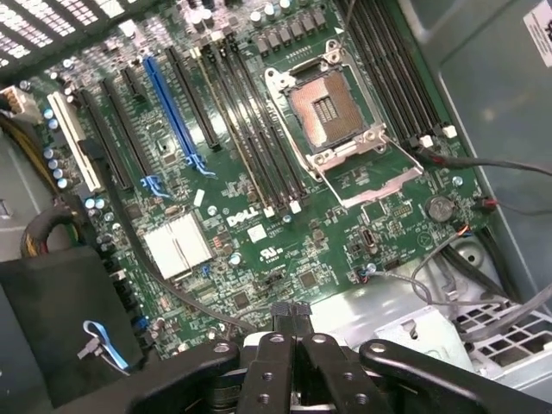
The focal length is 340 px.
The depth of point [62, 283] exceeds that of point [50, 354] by 3.4 cm.
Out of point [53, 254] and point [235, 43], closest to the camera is point [53, 254].
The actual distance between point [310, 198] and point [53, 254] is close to 18.8 cm.
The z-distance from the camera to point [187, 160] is 27.1 cm.
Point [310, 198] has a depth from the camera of 28.2 cm.
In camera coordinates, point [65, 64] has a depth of 28.5 cm.
